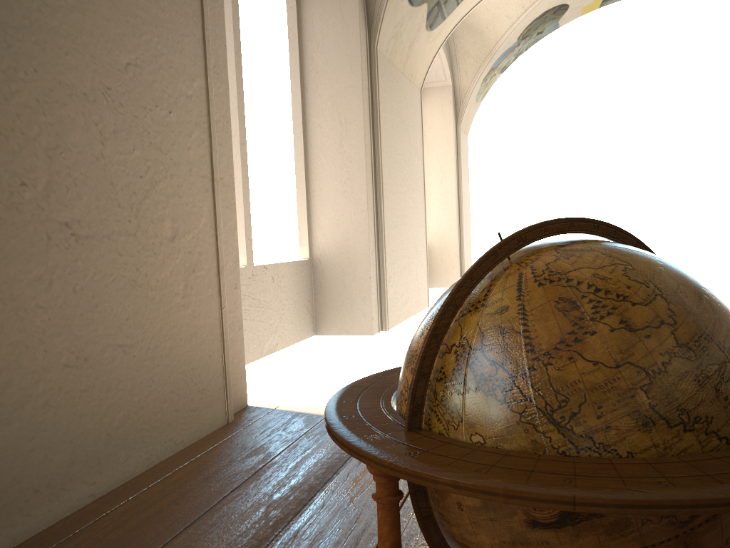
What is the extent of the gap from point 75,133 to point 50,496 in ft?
6.39

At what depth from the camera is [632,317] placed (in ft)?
4.18

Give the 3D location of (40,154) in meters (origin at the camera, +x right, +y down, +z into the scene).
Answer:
(-1.68, -0.68, 3.27)

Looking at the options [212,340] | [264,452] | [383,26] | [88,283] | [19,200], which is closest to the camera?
[19,200]

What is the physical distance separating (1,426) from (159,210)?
67.9 inches

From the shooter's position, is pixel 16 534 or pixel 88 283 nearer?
pixel 16 534

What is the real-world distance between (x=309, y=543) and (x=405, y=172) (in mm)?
8598

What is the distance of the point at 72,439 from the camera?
3436 millimetres

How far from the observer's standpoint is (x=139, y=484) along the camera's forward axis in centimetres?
379

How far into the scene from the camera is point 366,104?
908 cm

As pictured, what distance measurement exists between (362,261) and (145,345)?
530 cm

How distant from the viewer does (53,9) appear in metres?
3.36

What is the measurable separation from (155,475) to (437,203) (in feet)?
44.4

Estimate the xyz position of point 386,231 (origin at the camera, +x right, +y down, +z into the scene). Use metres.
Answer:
(0.33, -0.84, 9.64)

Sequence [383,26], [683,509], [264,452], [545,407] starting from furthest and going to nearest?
1. [383,26]
2. [264,452]
3. [545,407]
4. [683,509]

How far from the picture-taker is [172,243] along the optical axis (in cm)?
436

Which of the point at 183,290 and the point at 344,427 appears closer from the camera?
the point at 344,427

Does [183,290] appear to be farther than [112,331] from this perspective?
Yes

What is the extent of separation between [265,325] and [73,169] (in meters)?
4.56

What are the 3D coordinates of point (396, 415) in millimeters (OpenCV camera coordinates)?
(75, 311, 1526)

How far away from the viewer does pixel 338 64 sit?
8978 millimetres

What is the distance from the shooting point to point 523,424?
1.25 meters

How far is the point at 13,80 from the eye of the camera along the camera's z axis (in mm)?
3112
